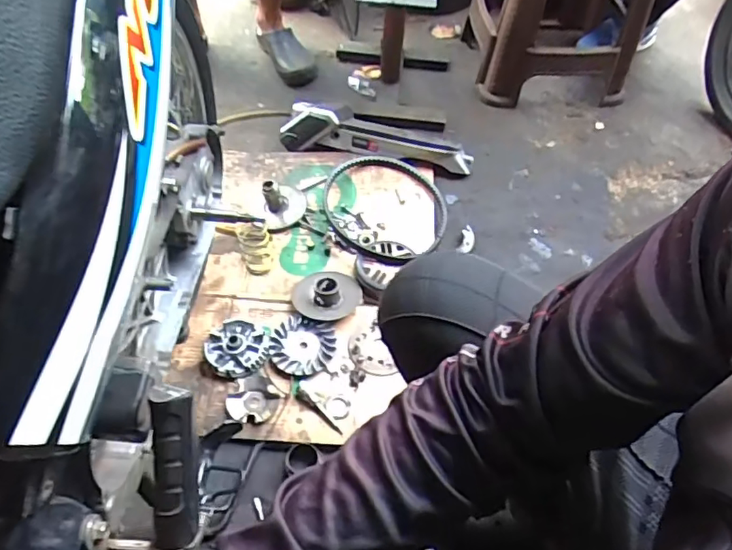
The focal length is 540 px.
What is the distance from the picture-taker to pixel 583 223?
108.1 centimetres

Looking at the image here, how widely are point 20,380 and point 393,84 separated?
115.6 cm

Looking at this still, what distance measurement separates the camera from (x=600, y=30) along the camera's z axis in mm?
1341

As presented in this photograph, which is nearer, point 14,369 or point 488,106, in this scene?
point 14,369

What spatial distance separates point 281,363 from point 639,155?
3.008ft

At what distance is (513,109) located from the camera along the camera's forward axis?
125.4 centimetres

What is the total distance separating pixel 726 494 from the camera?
0.858 feet

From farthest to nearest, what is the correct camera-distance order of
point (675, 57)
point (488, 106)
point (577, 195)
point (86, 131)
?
point (675, 57) → point (488, 106) → point (577, 195) → point (86, 131)

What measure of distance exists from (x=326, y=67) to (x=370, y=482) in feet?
3.86

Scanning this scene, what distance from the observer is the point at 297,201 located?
1070 millimetres

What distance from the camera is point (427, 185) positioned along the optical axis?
1101mm

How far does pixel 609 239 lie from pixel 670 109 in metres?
0.46

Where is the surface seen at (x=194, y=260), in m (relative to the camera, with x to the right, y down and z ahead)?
(-0.237, -0.020, 0.748)

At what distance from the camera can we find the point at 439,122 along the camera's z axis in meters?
1.20

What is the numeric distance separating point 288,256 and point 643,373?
0.78 metres

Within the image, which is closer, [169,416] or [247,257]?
[169,416]

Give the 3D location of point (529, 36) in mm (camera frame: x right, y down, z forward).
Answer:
(353, -515, 1166)

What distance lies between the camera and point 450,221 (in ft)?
3.52

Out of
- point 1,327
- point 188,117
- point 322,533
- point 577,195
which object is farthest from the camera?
point 577,195

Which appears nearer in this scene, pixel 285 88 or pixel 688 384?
pixel 688 384

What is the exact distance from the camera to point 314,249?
39.61 inches

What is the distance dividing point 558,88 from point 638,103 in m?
0.20

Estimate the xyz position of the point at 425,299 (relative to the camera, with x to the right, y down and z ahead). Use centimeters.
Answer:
(5.3, 2.1, 47.6)
